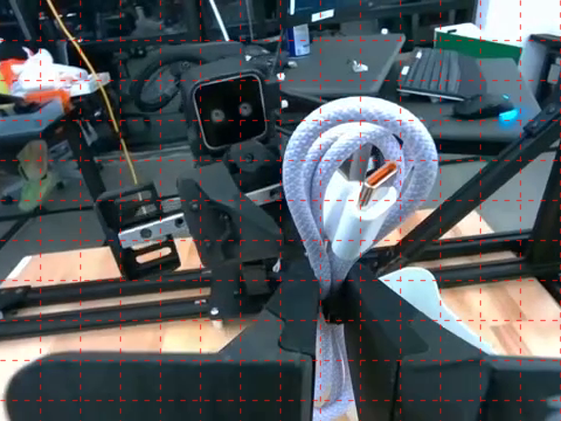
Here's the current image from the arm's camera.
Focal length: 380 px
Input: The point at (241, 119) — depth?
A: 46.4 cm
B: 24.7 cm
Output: B
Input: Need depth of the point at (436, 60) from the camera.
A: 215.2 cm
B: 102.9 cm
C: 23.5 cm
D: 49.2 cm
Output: B
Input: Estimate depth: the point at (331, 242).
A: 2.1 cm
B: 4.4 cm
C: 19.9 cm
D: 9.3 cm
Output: D
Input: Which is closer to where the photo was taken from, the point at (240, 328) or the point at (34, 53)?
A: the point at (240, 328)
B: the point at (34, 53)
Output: A
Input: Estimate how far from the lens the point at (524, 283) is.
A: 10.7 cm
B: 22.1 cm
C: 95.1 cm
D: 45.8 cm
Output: D
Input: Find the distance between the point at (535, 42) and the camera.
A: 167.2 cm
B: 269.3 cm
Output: B
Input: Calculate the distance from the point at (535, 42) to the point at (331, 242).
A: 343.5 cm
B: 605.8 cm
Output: A
